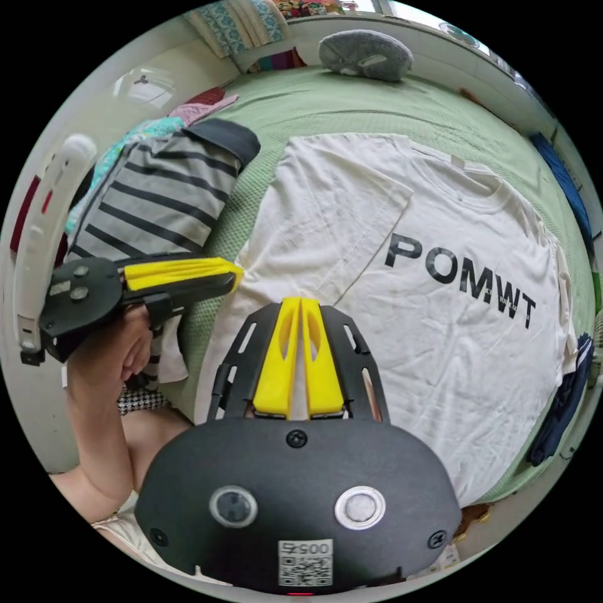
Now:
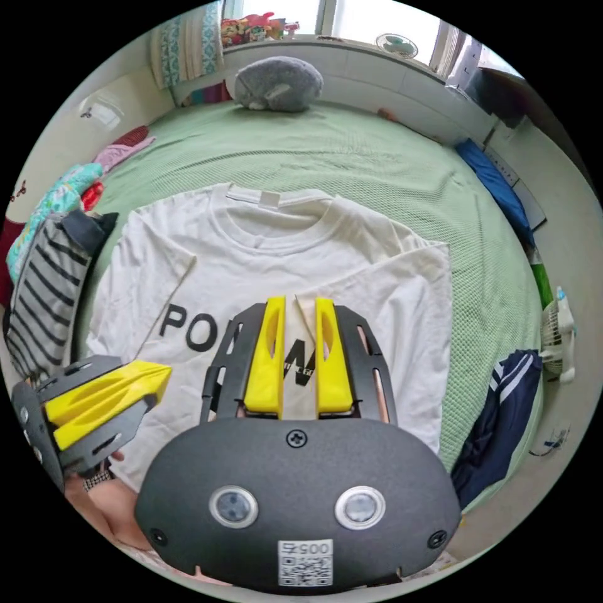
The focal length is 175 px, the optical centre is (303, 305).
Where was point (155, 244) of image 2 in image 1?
[351, 171]
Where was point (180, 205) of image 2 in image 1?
[357, 143]
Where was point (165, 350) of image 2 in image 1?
[400, 282]
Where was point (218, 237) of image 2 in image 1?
[425, 181]
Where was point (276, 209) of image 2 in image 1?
[464, 173]
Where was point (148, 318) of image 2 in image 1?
[368, 244]
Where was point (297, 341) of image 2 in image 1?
[507, 283]
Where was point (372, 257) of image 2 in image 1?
[527, 232]
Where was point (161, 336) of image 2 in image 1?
[389, 266]
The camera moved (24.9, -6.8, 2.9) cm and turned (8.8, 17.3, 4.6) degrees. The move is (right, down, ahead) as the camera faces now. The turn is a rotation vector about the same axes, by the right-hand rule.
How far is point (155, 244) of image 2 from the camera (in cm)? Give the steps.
In image 1: (351, 171)
Lens distortion: too large to triangulate
Estimated depth ~ 23.9 cm
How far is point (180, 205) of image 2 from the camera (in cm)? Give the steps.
In image 1: (357, 143)
Lens distortion: too large to triangulate
Estimated depth ~ 27.1 cm
